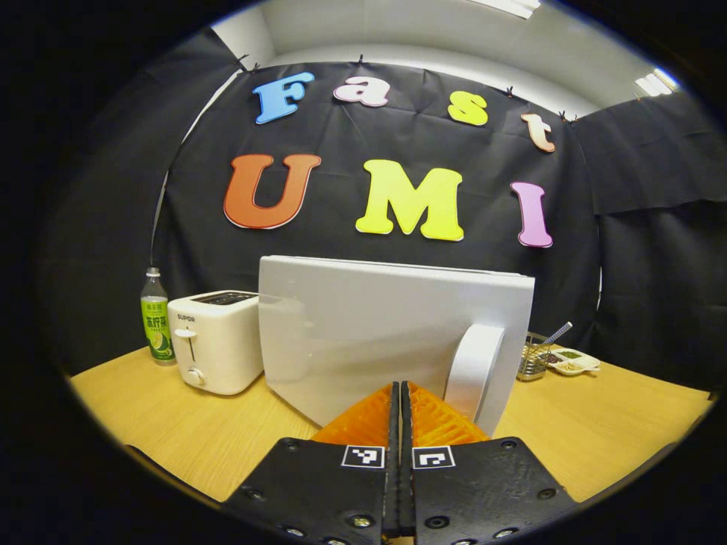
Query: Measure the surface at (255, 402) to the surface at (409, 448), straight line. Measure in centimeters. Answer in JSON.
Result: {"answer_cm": 32.3}
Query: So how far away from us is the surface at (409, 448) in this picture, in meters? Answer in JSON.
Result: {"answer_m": 0.069}
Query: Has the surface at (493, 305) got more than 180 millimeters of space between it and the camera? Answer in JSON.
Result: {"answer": false}
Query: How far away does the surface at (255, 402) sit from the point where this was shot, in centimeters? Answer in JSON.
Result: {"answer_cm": 29.1}
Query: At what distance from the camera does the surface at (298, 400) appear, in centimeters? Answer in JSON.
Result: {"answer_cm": 25.7}
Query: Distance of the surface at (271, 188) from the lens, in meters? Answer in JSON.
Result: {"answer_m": 0.669}
